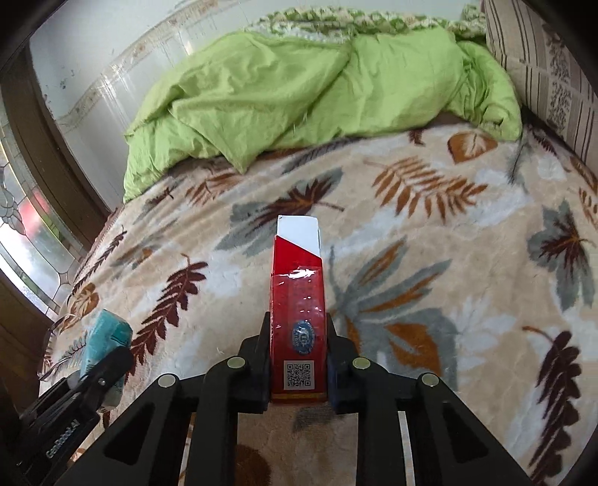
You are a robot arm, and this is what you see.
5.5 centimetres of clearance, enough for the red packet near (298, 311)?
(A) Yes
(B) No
(A)
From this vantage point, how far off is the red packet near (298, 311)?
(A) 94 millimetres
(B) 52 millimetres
(A)
